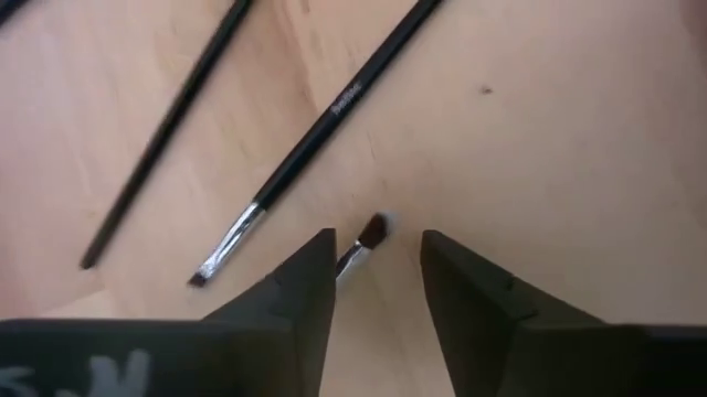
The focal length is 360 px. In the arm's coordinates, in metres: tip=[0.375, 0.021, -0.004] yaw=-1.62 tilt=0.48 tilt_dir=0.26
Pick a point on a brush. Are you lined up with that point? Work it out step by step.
Brush: at (365, 245)
Spot straight below the gripper: (386, 259)
Error right in the image ≈ -0.007 m
Error up in the image ≈ 0.004 m
Image right, in the arm's axes = (cos(yaw), sin(yaw)) = (cos(-1.62), sin(-1.62)) = (-0.049, -0.999)
Image up, in the arm's axes = (-sin(yaw), cos(yaw)) = (0.999, -0.049)
Move = error right * image right + error up * image up = -0.007 * (-0.049, -0.999) + 0.004 * (0.999, -0.049) = (0.004, 0.007) m
Goal = tip + move = (0.375, 0.021) + (0.004, 0.007) = (0.379, 0.028) m
Length of the move = sqrt(0.004^2 + 0.007^2) = 0.008 m
Lined up (within 0.02 m)? 0.008 < 0.02, so yes
